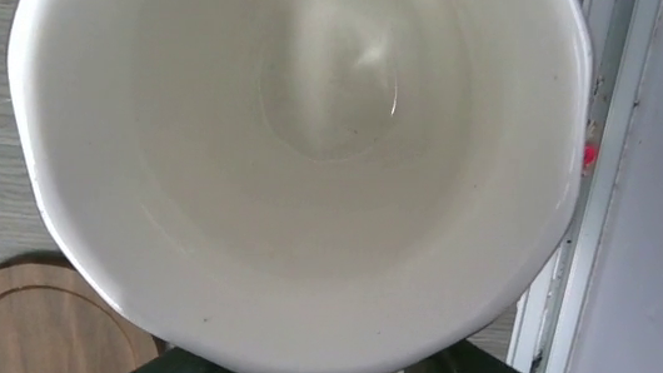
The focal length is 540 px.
L/R offset from the gripper to the coaster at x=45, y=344 - 12.0 centimeters left
forward end effector travel left to the coaster - 3.0 centimeters
